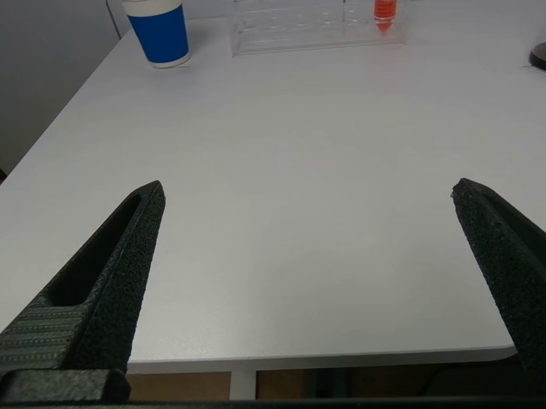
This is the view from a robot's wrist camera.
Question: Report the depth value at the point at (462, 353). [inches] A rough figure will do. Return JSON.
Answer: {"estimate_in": 8}

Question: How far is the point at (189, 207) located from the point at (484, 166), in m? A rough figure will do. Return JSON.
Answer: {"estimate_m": 0.26}

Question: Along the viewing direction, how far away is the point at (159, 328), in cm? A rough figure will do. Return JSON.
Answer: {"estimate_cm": 24}

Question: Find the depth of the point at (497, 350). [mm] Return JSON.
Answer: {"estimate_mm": 203}

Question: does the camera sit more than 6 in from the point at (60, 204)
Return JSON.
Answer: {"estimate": true}

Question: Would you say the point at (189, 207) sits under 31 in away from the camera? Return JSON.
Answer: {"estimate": true}

